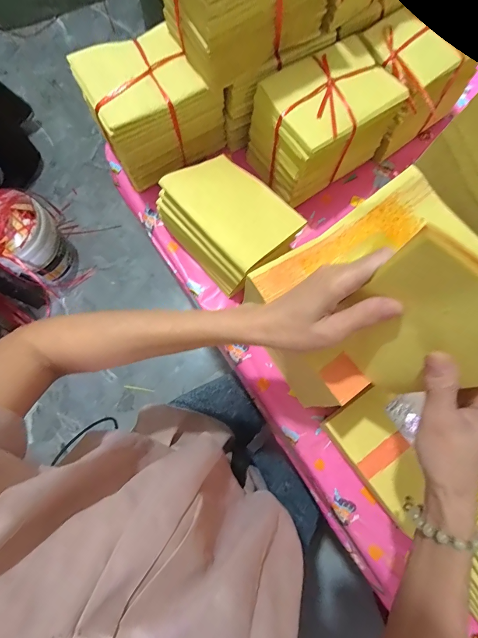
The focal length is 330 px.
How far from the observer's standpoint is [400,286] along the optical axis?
0.233 metres

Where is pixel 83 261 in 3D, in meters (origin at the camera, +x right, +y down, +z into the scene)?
(-0.608, -0.223, 1.298)

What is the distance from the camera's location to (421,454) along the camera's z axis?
0.850 feet

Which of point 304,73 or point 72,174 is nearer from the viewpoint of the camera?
point 304,73

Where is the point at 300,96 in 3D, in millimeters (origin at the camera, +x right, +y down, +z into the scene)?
(78, -280, 418)

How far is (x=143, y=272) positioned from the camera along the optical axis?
130.1 cm

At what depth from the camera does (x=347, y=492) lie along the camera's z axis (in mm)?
437

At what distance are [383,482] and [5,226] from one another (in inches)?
51.09

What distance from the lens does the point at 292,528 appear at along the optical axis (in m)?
0.361

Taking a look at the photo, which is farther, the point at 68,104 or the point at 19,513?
the point at 68,104

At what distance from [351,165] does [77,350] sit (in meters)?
0.472

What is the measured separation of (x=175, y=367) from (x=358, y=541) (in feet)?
2.854

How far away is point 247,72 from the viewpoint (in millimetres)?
418

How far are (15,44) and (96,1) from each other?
42.2cm

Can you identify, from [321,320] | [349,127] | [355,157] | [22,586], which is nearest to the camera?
[22,586]

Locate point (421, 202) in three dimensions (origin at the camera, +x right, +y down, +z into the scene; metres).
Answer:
(0.204, -0.131, 0.373)

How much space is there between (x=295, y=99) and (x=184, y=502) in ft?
1.510

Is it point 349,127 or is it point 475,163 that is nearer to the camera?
point 475,163

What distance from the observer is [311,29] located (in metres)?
0.413

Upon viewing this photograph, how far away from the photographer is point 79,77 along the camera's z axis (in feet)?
1.387

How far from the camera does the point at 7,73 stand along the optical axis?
1453mm

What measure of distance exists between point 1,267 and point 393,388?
117.4cm

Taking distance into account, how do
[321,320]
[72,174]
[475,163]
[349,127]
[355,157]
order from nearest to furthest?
[321,320], [475,163], [349,127], [355,157], [72,174]
